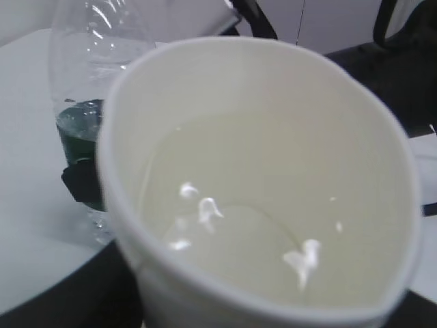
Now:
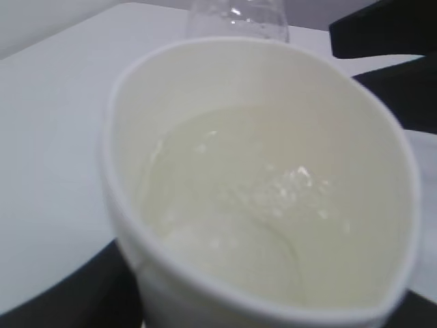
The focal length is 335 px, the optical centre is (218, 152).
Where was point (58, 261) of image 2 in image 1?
out of view
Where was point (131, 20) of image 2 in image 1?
[39, 47]
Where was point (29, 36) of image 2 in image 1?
out of view
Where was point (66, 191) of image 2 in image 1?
out of view
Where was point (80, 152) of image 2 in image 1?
out of view
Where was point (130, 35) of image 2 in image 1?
[37, 62]
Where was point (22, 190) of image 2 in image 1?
out of view
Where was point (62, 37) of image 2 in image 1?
out of view
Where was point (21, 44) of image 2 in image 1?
out of view
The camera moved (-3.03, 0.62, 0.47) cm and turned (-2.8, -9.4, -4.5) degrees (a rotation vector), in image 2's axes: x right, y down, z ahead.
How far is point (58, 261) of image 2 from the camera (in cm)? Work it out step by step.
In image 1: out of view, so can't triangulate
Depth by eye ≈ 19.6 cm
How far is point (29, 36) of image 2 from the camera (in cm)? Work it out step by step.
In image 1: out of view, so can't triangulate
Depth by eye ≈ 44.9 cm
